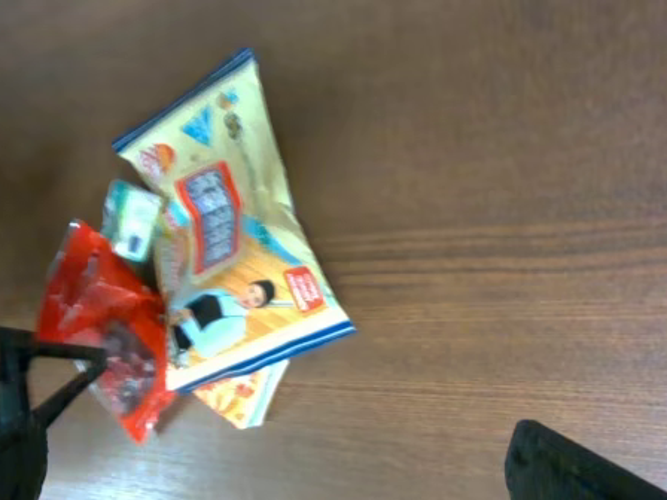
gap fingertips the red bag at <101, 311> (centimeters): 31.7
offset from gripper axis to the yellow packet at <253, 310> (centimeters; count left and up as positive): +1.5, -8.8
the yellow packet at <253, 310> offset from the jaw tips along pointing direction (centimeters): 20.7
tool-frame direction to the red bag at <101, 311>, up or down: down
